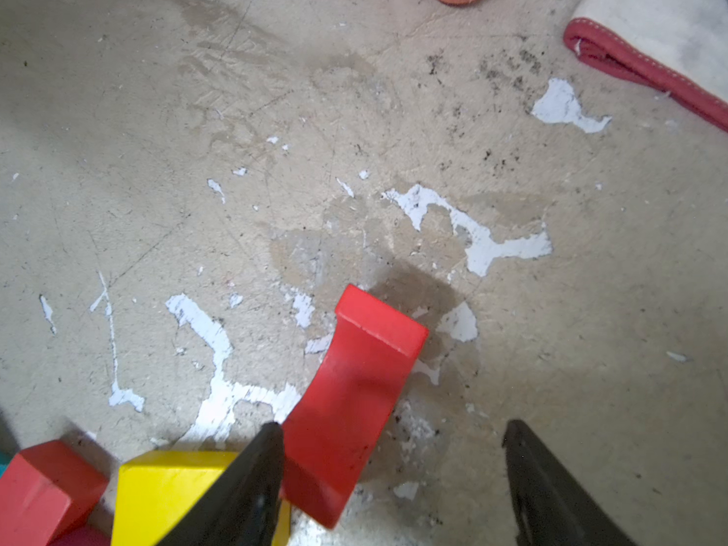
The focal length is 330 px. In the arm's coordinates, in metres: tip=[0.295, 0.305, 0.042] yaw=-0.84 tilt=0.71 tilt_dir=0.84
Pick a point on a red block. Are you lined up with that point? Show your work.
Red block: pixel (339, 417)
Spot straight below the gripper: (396, 417)
Offset right in the image ≈ -0.019 m
Offset up in the image ≈ 0.002 m
Image right, in the arm's axes = (cos(yaw), sin(yaw)) = (cos(-0.84), sin(-0.84)) = (0.667, -0.745)
Image up, in the arm's axes = (-sin(yaw), cos(yaw)) = (0.745, 0.667)
Move = offset right · image right + offset up · image up = -0.019 · (0.667, -0.745) + 0.002 · (0.745, 0.667) = (-0.011, 0.015) m
Goal = tip + move = (0.295, 0.305) + (-0.011, 0.015) = (0.284, 0.320) m
Length of the move = √((-0.011)² + 0.015²) = 0.019 m
Lined up (within 0.02 m)? 0.019 < 0.02, so yes
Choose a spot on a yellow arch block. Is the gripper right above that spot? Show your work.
Yellow arch block: pixel (165, 481)
Spot straight below the gripper: (396, 417)
Offset right in the image ≈ -0.080 m
Offset up in the image ≈ -0.018 m
Image right, in the arm's axes = (cos(yaw), sin(yaw)) = (cos(-0.84), sin(-0.84)) = (0.667, -0.745)
Image up, in the arm's axes = (-sin(yaw), cos(yaw)) = (0.745, 0.667)
Move = offset right · image right + offset up · image up = -0.080 · (0.667, -0.745) + (-0.018) · (0.745, 0.667) = (-0.067, 0.048) m
Goal = tip + move = (0.295, 0.305) + (-0.067, 0.048) = (0.228, 0.353) m
Length of the move = √((-0.067)² + 0.048²) = 0.082 m
Lined up (within 0.02 m)? 0.082 ≥ 0.02, so no
